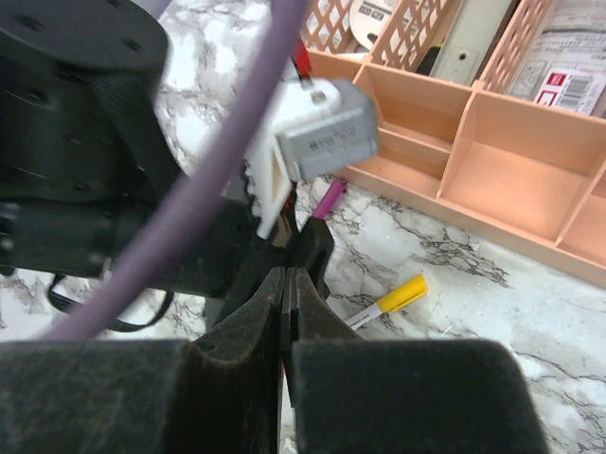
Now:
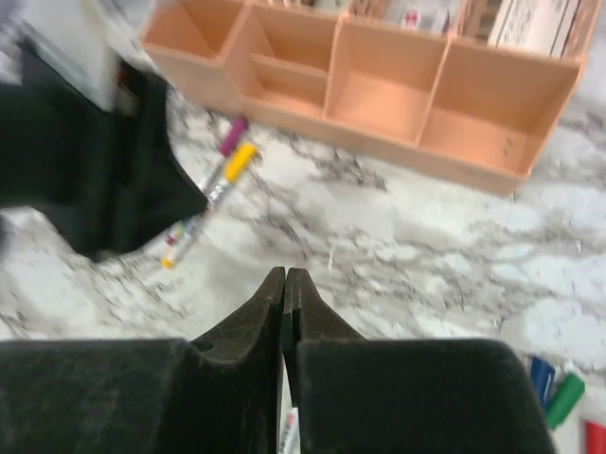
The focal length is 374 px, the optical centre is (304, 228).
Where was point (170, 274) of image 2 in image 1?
hidden
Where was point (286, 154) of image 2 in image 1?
[386, 226]
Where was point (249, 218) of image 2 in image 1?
[339, 294]
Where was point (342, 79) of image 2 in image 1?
[464, 153]
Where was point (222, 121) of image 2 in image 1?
[318, 180]
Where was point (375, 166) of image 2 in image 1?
[494, 254]
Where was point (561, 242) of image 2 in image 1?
out of view
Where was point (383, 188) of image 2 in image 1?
[503, 282]
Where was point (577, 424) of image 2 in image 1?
out of view
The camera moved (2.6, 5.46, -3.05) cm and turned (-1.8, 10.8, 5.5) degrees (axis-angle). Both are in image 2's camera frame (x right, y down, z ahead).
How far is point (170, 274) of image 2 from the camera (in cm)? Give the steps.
Same point in image 1: hidden, so can't triangulate
Depth ≈ 34.9 cm
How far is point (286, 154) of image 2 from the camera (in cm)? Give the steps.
Same point in image 1: (386, 226)
Lens distortion: small
Corrected for the turn = (386, 226) rotated by (1.8, -10.8, -5.5) degrees = (313, 210)
Disparity in y = 210 - 154 = 56 px
Pixels from centre = 210 - 228 = -18 px
Depth = (focal length × move down - pixels from centre × move ahead) / disparity = (374 × 5.46 - (-18) × (-3.05)) / 56 = (2042.04 - 54.9) / 56 = 1987.14 / 56 = 35.5 cm
